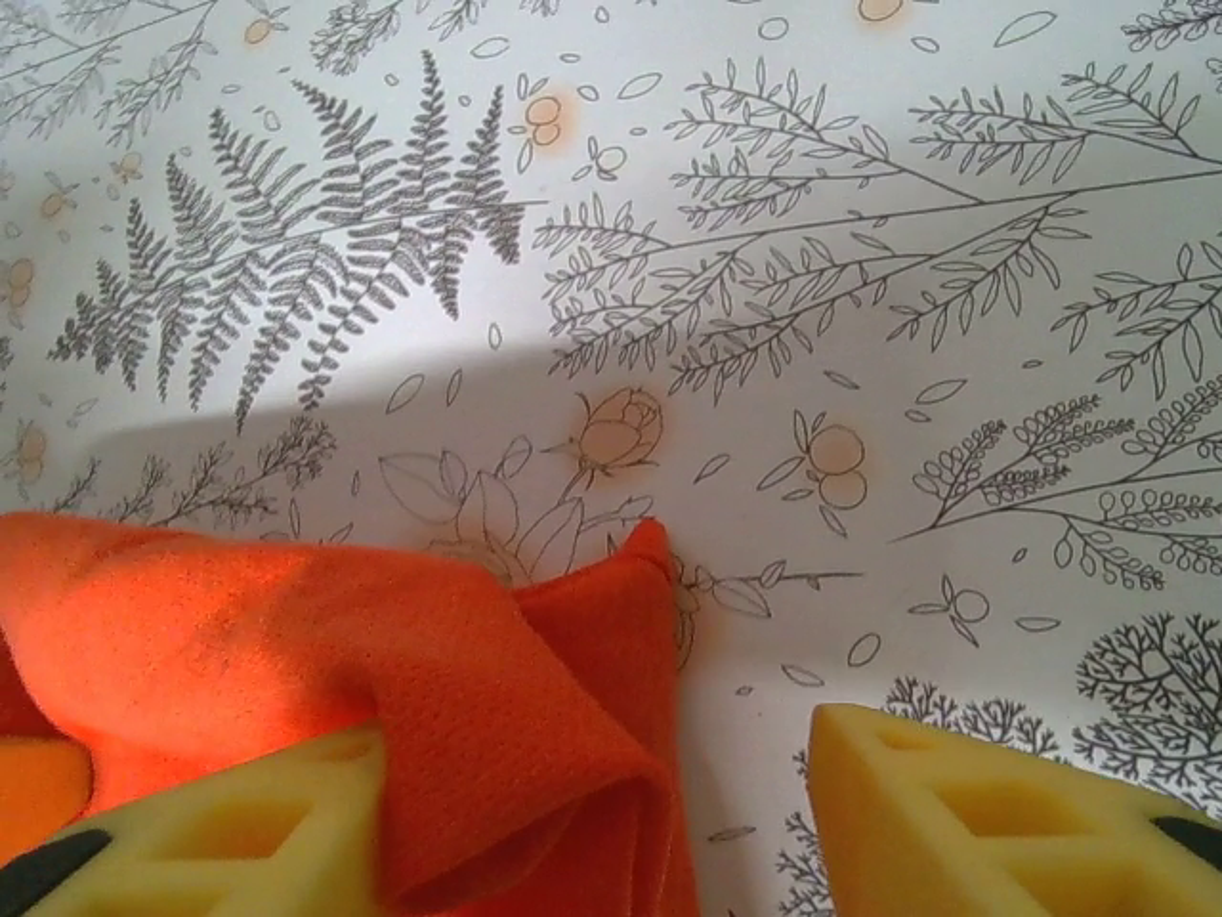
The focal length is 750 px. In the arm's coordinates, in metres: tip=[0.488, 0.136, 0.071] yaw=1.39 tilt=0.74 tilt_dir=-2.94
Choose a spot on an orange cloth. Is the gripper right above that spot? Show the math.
Orange cloth: pixel (184, 654)
Where the gripper would land: (626, 742)
Gap right in the picture ≈ -0.063 m
Gap up in the picture ≈ 0.012 m
Picture right, in the arm's axes = (cos(yaw), sin(yaw)) = (cos(1.39), sin(1.39)) = (0.180, 0.984)
Picture up, in the arm's axes = (-sin(yaw), cos(yaw)) = (-0.984, 0.180)
Move = gap right × picture right + gap up × picture up = -0.063 × (0.180, 0.984) + 0.012 × (-0.984, 0.180) = (-0.023, -0.060) m
New position = tip + move = (0.488, 0.136) + (-0.023, -0.060) = (0.465, 0.076) m
Distance to move = √((-0.023)² + (-0.060)²) = 0.064 m
Lined up (within 0.02 m)? 0.064 ≥ 0.02, so no
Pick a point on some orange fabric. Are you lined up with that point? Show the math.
Orange fabric: pixel (44, 772)
Where the gripper would land: (626, 742)
Gap right in the picture ≈ -0.138 m
Gap up in the picture ≈ -0.013 m
Picture right, in the arm's axes = (cos(yaw), sin(yaw)) = (cos(1.39), sin(1.39)) = (0.180, 0.984)
Picture up, in the arm's axes = (-sin(yaw), cos(yaw)) = (-0.984, 0.180)
Move = gap right × picture right + gap up × picture up = -0.138 × (0.180, 0.984) + (-0.013) × (-0.984, 0.180) = (-0.012, -0.138) m
New position = tip + move = (0.488, 0.136) + (-0.012, -0.138) = (0.476, -0.002) m
Distance to move = √((-0.012)² + (-0.138)²) = 0.139 m
Lined up (within 0.02 m)? 0.139 ≥ 0.02, so no
